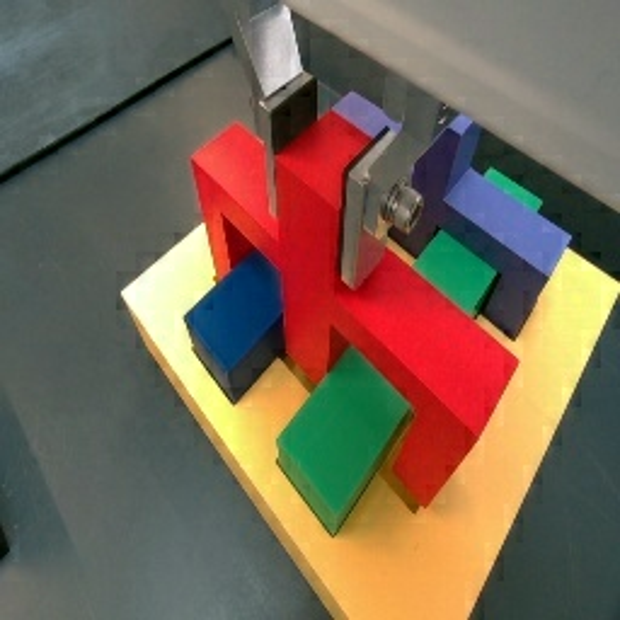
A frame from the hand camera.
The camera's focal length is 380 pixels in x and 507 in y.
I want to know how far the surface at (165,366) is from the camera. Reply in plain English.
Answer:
The scene depth at the surface at (165,366) is 0.238 m.
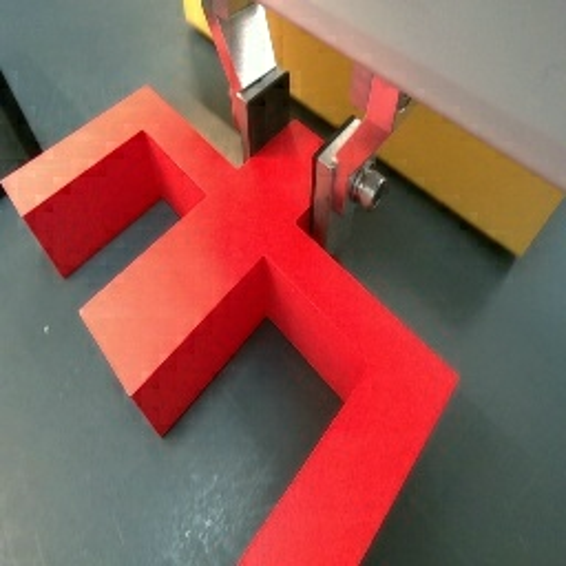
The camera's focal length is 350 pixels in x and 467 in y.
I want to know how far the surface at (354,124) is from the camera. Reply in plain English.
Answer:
The scene depth at the surface at (354,124) is 0.127 m.
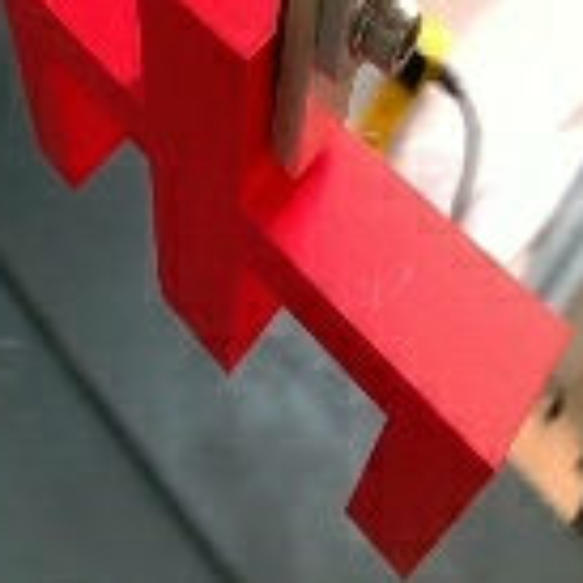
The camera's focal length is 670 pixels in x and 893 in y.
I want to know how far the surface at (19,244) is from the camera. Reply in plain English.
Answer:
The scene depth at the surface at (19,244) is 0.553 m.
